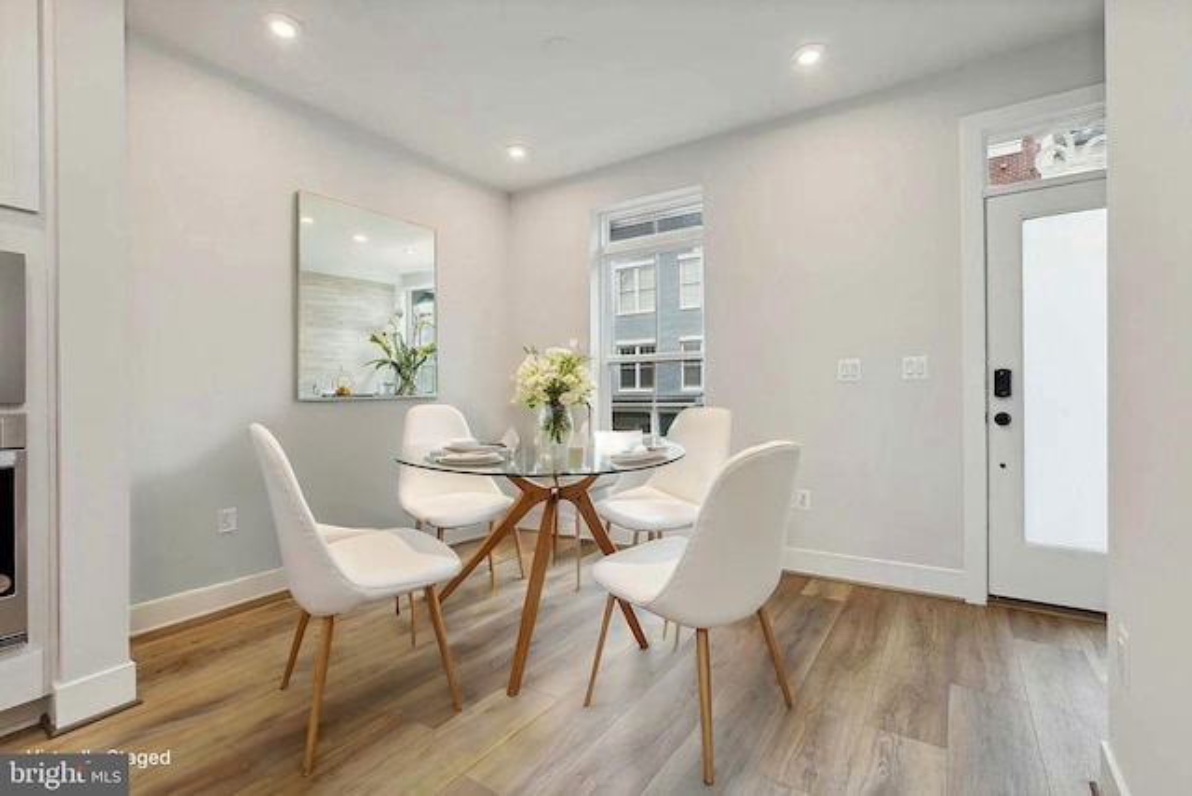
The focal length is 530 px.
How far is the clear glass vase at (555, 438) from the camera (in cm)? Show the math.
Opposite edges: (556, 403), (556, 474)
True size ≈ 31.5 cm
Size in the image = 474 − 403 = 71 px
Distance from the camera = focal length × true size ÷ size in the image = 530 × 31.5 ÷ 71 = 235.1 cm
